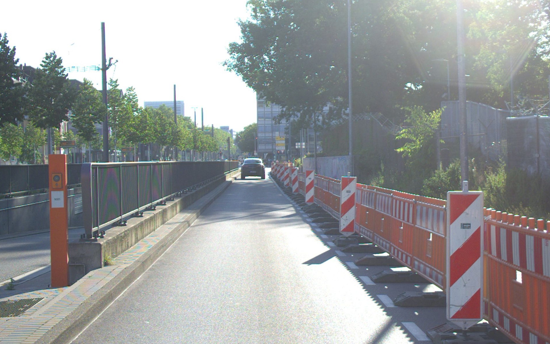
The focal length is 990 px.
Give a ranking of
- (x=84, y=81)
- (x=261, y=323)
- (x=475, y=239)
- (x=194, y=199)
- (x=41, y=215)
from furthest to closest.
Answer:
(x=84, y=81), (x=41, y=215), (x=194, y=199), (x=261, y=323), (x=475, y=239)

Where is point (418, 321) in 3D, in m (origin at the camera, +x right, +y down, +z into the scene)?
(1.38, 1.43, 9.55)

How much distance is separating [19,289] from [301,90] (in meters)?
57.6

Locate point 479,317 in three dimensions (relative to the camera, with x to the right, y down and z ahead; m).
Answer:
(1.65, 1.17, 8.03)

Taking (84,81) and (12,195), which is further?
(84,81)

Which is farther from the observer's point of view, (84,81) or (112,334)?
(84,81)

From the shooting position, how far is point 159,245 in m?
16.3

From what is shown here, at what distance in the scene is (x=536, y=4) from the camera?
2082 inches

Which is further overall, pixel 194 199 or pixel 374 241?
pixel 194 199

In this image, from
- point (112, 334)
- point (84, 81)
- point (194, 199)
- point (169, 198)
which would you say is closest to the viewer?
point (112, 334)

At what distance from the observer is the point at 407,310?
1035cm

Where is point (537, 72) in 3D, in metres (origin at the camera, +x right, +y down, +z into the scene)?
(14.03, -5.30, 53.01)

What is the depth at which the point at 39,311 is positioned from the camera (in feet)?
30.3

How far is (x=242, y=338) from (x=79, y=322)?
57.0 inches

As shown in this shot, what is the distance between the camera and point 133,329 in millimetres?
8980

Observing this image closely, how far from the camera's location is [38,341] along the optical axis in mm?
7779

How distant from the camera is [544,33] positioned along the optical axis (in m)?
53.6

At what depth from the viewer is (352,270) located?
1429cm

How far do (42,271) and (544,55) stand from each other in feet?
136

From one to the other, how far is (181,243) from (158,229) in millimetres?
544

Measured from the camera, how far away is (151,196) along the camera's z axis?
63.4ft

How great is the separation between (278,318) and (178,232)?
31.3 ft

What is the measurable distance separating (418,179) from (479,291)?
25.7m
